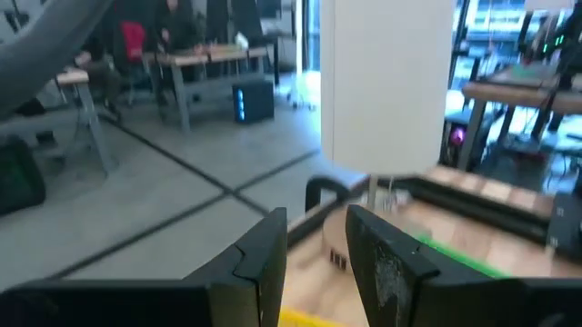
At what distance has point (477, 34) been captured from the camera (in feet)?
10.735

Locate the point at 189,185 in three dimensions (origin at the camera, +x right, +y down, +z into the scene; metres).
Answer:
(-0.832, 0.156, 2.371)

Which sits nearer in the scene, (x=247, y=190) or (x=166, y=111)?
(x=247, y=190)

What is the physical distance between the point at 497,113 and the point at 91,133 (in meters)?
3.441

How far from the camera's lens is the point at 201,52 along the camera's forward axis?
3.321m

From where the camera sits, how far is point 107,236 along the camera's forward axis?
181.8 centimetres

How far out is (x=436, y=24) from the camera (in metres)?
0.282

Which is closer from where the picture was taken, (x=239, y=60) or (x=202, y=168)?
(x=202, y=168)

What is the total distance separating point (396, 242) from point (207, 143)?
325.0cm

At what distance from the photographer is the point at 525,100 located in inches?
54.82

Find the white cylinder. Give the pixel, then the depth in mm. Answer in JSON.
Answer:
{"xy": [386, 86], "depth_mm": 310}

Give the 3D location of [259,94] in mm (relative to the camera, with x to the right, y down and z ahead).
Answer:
(-409, -880, 3627)

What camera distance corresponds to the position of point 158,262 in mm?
1617

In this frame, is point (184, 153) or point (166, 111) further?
point (166, 111)

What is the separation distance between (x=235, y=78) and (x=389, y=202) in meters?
3.501

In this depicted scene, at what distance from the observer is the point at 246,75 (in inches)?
150.95

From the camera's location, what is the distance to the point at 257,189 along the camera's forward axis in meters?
2.313

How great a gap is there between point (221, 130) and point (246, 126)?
1.019 feet
